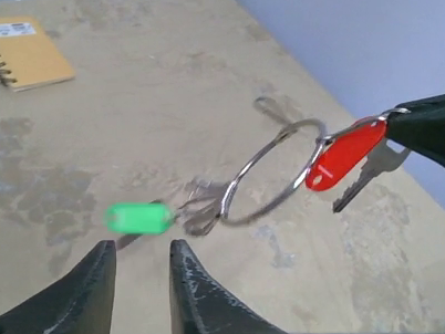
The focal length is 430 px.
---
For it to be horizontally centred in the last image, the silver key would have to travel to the left.
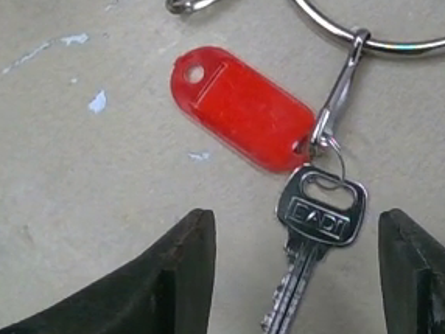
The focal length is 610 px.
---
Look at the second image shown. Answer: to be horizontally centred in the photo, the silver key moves left.
